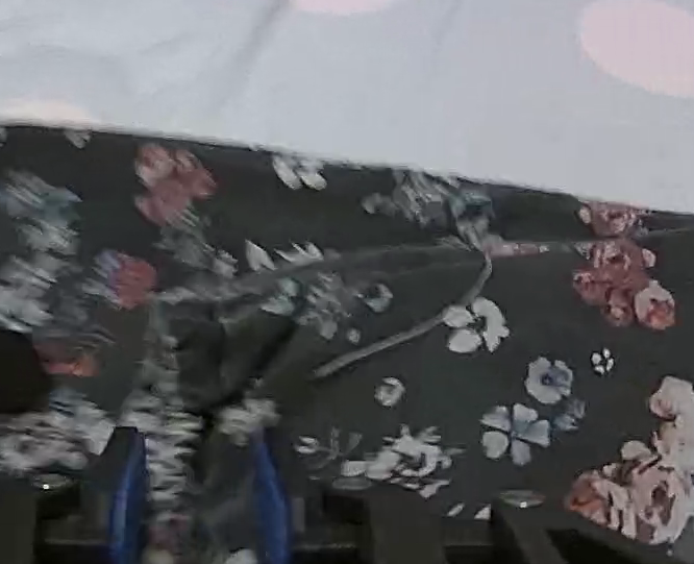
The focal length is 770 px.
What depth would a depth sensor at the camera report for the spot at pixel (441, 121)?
285 mm.

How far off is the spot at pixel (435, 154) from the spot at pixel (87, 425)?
154 mm.

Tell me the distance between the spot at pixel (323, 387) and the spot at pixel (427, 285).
37 mm.

